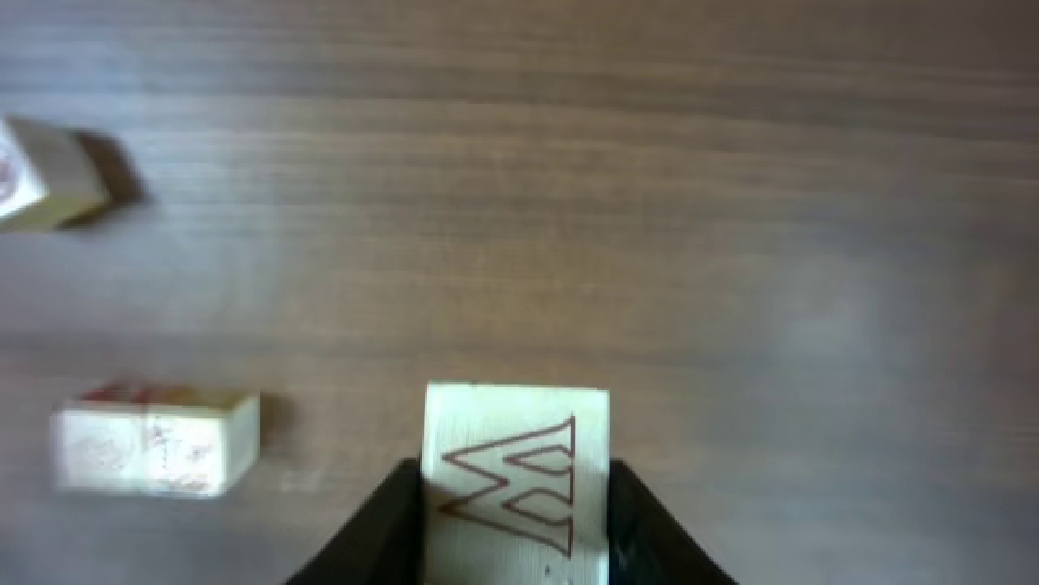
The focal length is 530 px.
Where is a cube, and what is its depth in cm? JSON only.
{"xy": [52, 192], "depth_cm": 17.8}
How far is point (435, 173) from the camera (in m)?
0.206
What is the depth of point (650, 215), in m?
0.211
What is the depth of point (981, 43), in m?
0.205
